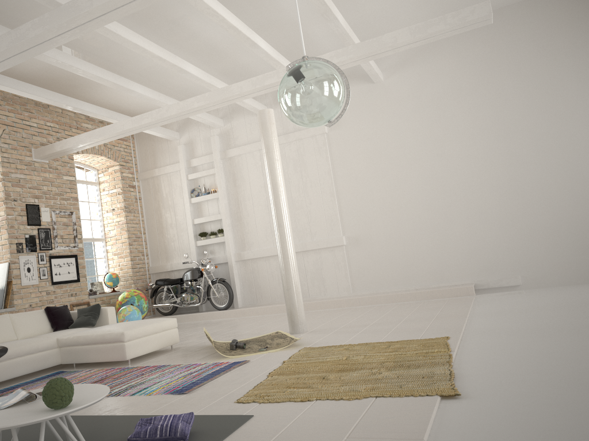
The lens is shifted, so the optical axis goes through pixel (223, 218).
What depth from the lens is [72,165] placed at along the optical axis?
10318 mm

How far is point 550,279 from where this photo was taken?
8.34m

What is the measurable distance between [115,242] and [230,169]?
311cm

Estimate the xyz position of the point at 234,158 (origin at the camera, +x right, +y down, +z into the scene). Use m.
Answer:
(0.24, -1.29, 11.08)

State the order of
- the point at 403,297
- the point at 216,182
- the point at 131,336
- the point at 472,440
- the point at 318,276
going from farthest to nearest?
the point at 216,182, the point at 318,276, the point at 403,297, the point at 131,336, the point at 472,440

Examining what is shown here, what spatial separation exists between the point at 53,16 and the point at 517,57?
761 cm

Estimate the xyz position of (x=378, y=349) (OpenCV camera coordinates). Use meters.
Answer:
(1.48, 1.26, 4.91)

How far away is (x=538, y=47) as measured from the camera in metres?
8.51

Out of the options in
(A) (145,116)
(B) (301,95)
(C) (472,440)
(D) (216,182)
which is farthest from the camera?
(D) (216,182)

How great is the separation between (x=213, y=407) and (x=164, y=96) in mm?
6719

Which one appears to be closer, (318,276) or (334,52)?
(334,52)

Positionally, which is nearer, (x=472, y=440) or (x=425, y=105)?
(x=472, y=440)

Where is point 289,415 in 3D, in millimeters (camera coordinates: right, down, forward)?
(409, 1229, 3185)

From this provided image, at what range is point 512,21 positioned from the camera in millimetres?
8702

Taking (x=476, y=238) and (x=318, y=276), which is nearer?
(x=476, y=238)

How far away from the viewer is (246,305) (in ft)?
35.4

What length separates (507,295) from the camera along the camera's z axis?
8.06m

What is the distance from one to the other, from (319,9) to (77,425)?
5562 mm

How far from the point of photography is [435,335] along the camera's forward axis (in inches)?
207

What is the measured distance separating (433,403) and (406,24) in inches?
303

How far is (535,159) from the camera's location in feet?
27.8

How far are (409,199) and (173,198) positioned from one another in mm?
5135

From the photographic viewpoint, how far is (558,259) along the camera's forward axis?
27.2 feet
